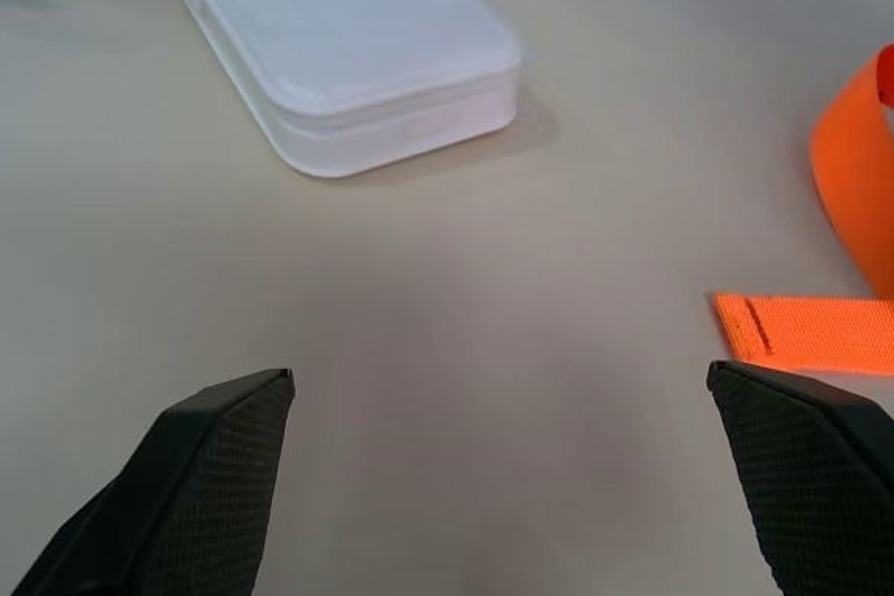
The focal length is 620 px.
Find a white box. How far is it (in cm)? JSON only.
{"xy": [358, 67], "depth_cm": 17.0}
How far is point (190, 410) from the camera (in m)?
0.075
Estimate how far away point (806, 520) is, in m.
0.075
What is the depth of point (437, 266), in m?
0.166
